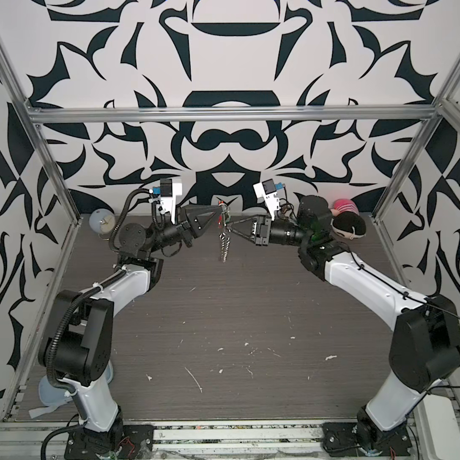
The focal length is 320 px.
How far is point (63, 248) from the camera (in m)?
1.212
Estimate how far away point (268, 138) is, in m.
1.054
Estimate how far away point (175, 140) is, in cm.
104.7
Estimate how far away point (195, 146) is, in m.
1.073
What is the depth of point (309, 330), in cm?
93.8
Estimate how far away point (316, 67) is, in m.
0.880
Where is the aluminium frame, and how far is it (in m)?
(41, 114), 0.951 m
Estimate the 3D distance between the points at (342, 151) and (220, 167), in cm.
41.9
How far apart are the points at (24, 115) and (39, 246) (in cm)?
39.0
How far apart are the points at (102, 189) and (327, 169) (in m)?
0.822
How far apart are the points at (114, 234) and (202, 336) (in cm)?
47.0
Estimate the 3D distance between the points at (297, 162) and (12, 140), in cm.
88.5
